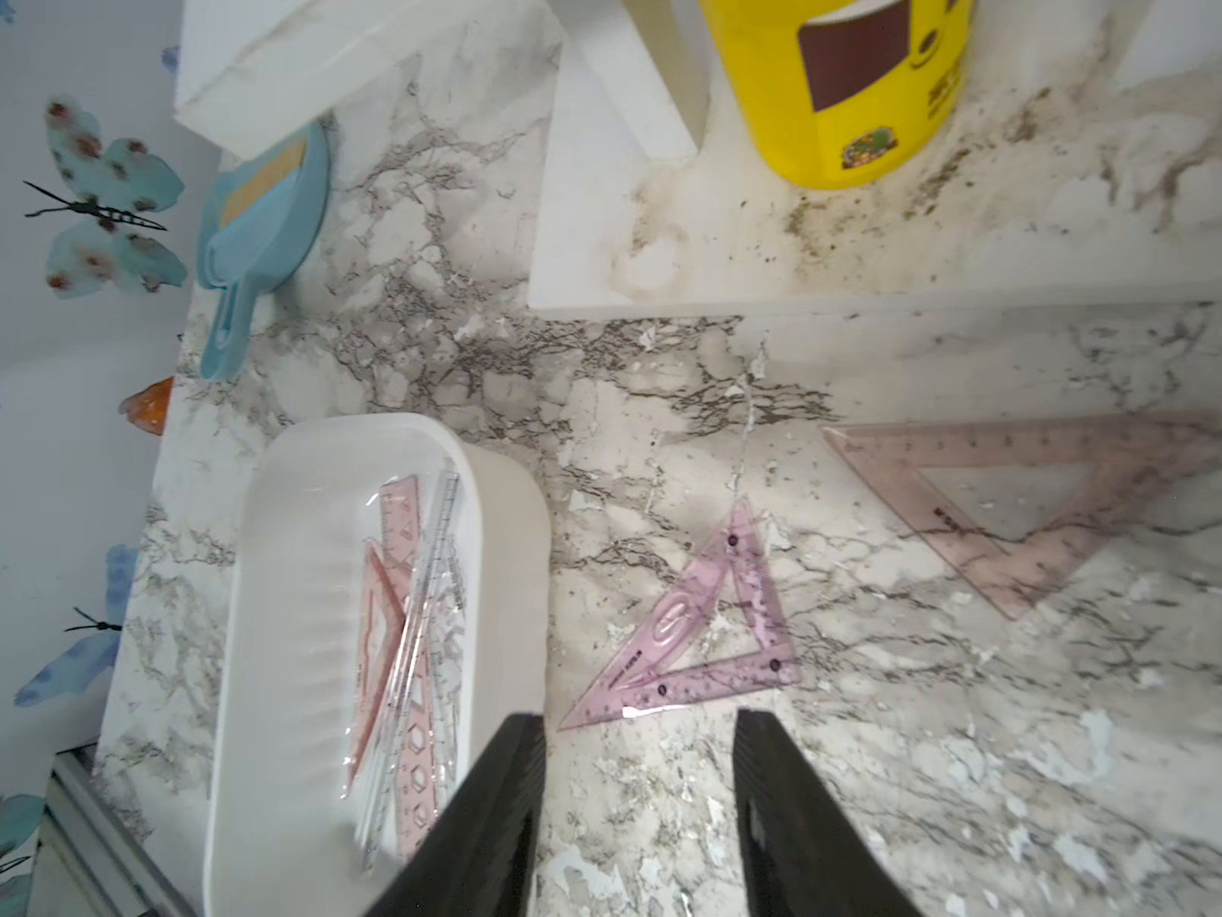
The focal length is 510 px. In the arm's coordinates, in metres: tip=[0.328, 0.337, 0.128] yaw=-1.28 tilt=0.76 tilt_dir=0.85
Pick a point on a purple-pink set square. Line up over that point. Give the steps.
Purple-pink set square: at (690, 635)
Spot straight below the gripper: (767, 643)
Gap right in the picture: about -0.032 m
Gap up in the picture: about 0.000 m
Picture right, in the arm's axes = (cos(yaw), sin(yaw)) = (cos(-1.28), sin(-1.28)) = (0.287, -0.958)
Picture up, in the arm's axes = (-sin(yaw), cos(yaw)) = (0.958, 0.287)
Move = gap right * picture right + gap up * picture up = -0.032 * (0.287, -0.958) + 0.000 * (0.958, 0.287) = (-0.009, 0.031) m
Target = tip + move = (0.328, 0.337) + (-0.009, 0.031) = (0.319, 0.368) m
Distance to move = sqrt((-0.009)^2 + 0.031^2) = 0.032 m
Lined up to begin with (within 0.02 m)? 0.032 >= 0.02, so no
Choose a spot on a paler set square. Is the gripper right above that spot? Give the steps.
Paler set square: at (1000, 509)
Spot straight below the gripper: (767, 643)
Gap right in the picture: about 0.078 m
Gap up in the picture: about 0.047 m
Picture right, in the arm's axes = (cos(yaw), sin(yaw)) = (cos(-1.28), sin(-1.28)) = (0.287, -0.958)
Picture up, in the arm's axes = (-sin(yaw), cos(yaw)) = (0.958, 0.287)
Move = gap right * picture right + gap up * picture up = 0.078 * (0.287, -0.958) + 0.047 * (0.958, 0.287) = (0.067, -0.061) m
Target = tip + move = (0.328, 0.337) + (0.067, -0.061) = (0.395, 0.276) m
Distance to move = sqrt(0.067^2 + (-0.061)^2) = 0.091 m
Lined up (within 0.02 m)? 0.091 >= 0.02, so no
